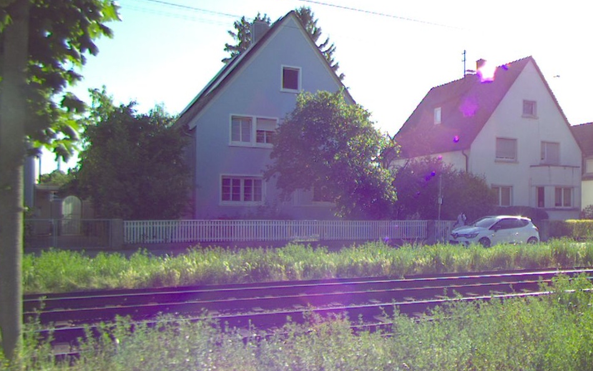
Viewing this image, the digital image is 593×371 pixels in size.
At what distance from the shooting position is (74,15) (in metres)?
4.68

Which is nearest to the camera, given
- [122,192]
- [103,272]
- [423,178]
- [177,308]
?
[177,308]

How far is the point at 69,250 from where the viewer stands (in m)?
21.7

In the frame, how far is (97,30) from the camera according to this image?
4.84 m

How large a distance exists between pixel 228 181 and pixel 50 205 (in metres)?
9.16

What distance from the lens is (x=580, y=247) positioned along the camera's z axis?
653 inches

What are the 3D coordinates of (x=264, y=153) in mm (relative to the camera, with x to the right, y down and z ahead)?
(-1466, -1475, 31272)

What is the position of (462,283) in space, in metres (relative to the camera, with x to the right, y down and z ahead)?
(3.25, 1.85, 11.70)

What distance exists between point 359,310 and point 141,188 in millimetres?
17260

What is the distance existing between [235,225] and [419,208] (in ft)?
42.9

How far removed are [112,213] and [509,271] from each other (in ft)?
49.0

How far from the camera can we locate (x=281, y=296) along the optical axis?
10442 mm

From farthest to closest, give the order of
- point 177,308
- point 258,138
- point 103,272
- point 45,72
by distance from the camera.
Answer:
point 258,138 > point 103,272 > point 177,308 > point 45,72

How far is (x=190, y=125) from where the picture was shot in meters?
30.7

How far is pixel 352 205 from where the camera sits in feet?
91.6

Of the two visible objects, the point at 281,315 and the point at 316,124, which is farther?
the point at 316,124

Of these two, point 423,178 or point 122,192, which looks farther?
point 423,178

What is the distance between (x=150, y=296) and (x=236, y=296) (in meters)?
1.64

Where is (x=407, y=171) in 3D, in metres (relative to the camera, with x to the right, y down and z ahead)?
(5.28, -0.64, 28.70)

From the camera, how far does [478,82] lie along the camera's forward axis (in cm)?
4025

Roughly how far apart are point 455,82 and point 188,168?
72.4ft

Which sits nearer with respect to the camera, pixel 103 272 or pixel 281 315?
pixel 281 315

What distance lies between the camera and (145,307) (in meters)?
9.69
